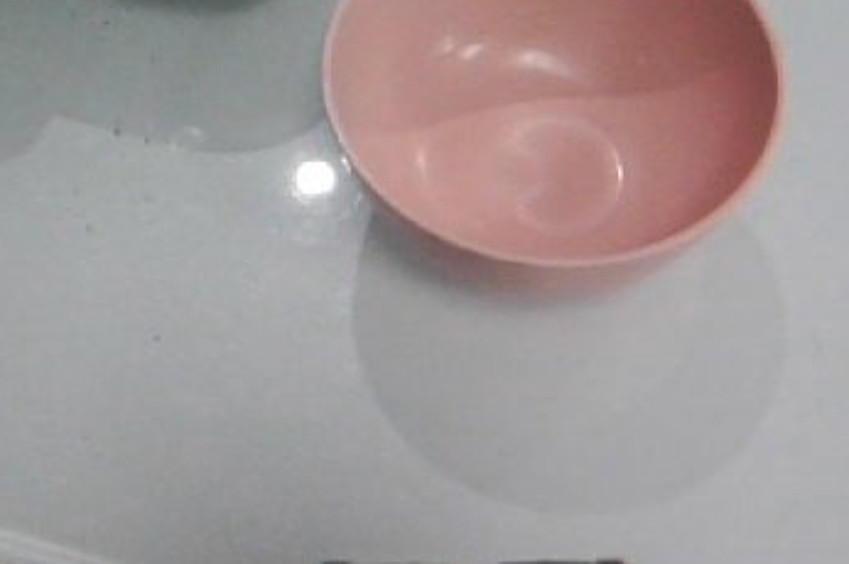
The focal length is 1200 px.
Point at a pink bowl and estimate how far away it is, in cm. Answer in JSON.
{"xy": [553, 77], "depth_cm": 39.9}
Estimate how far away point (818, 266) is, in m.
0.392
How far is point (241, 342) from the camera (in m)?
0.374
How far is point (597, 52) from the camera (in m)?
0.398
